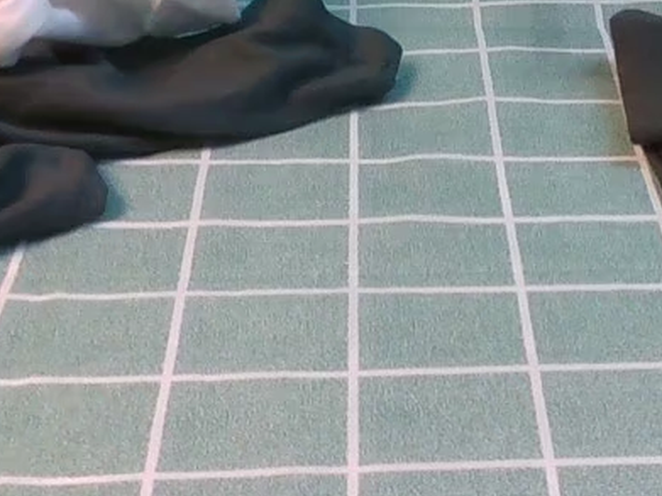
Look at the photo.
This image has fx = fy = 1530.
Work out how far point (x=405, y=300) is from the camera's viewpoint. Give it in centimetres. 42.7 cm
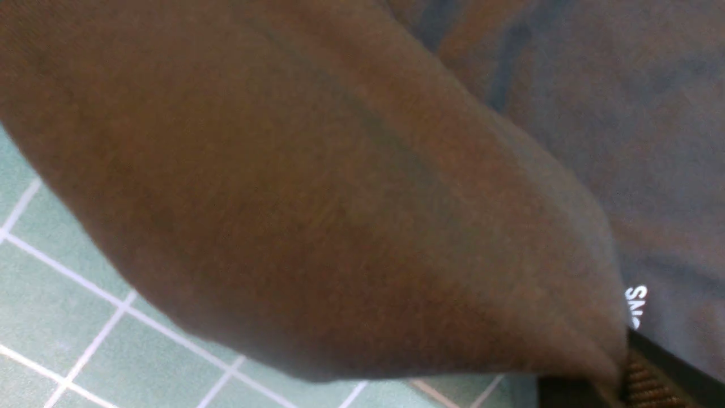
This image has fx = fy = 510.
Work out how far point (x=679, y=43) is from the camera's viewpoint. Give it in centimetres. 19.4 cm
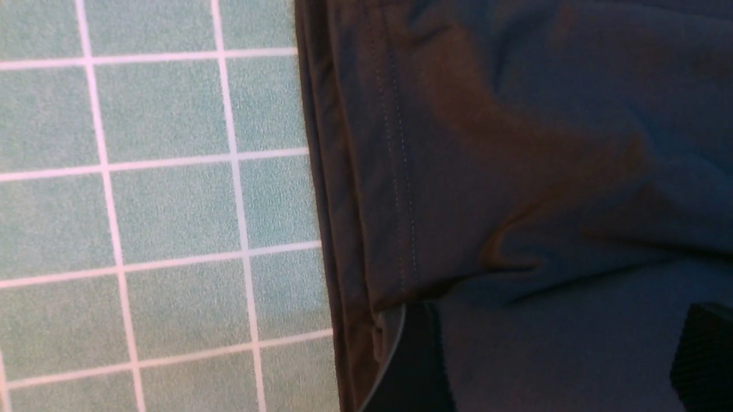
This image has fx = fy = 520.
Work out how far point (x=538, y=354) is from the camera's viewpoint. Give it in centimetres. 23.6 cm
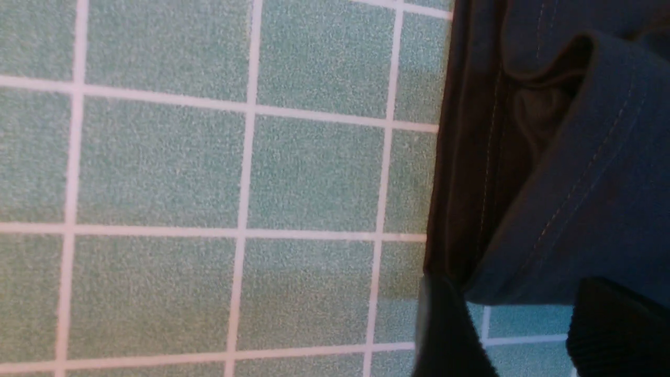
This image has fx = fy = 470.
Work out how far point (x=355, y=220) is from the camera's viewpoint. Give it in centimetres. 16.1 cm
